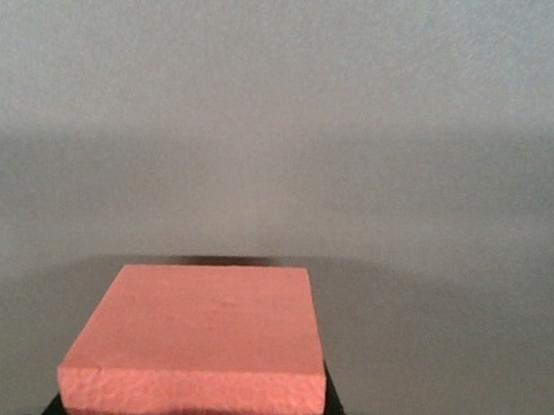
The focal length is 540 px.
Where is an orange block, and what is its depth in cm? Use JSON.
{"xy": [193, 379], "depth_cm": 11.7}
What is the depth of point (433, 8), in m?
0.174
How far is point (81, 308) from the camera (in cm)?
20.5
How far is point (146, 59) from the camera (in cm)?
18.1
